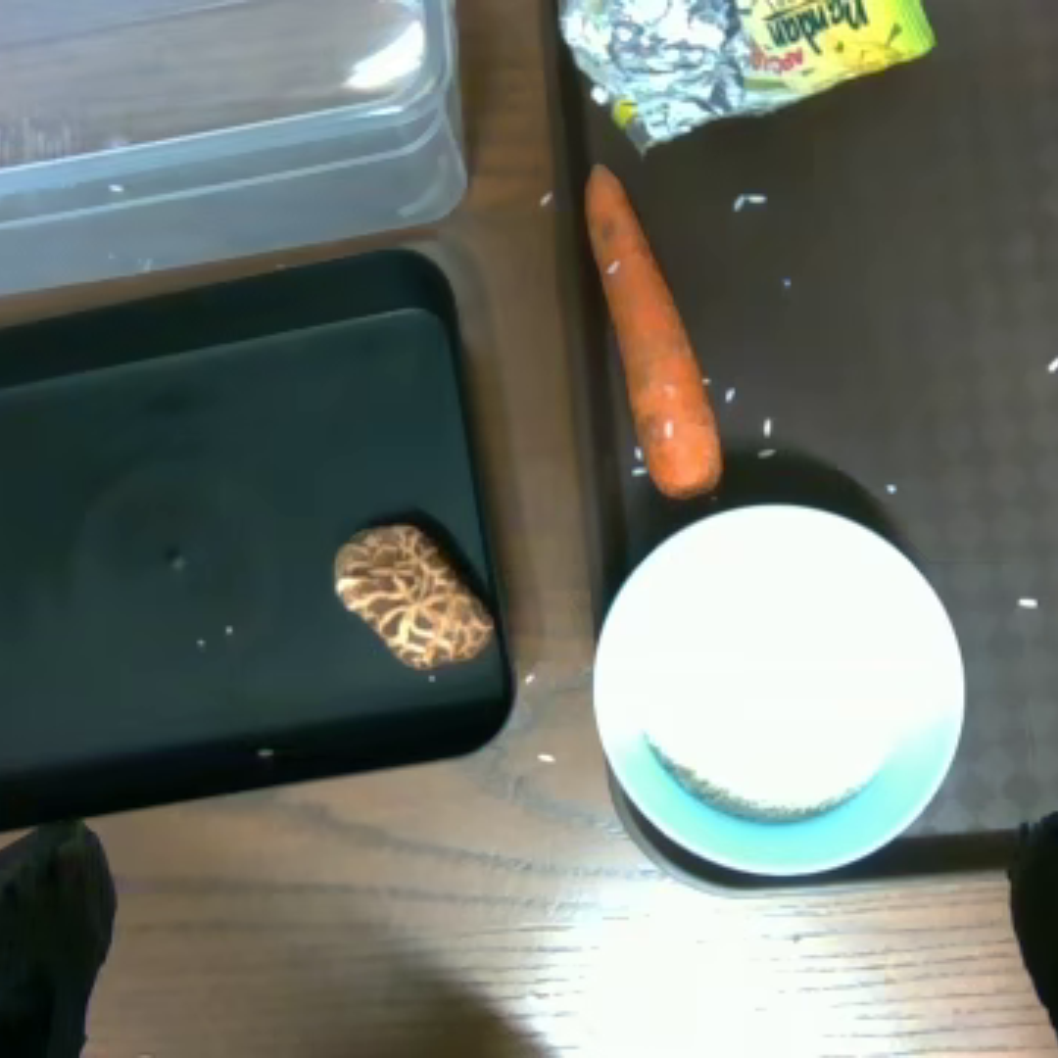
Q: Checking: how far is the carrot located at (677, 427) from my camera right now?
A: 13.5 in
Q: Hey, how wide's the rice-filled white bowl located at (780, 686)?
A: 4.8 in
Q: So how far away from us is the black tray located at (74, 489) in this picture?
A: 15.3 in
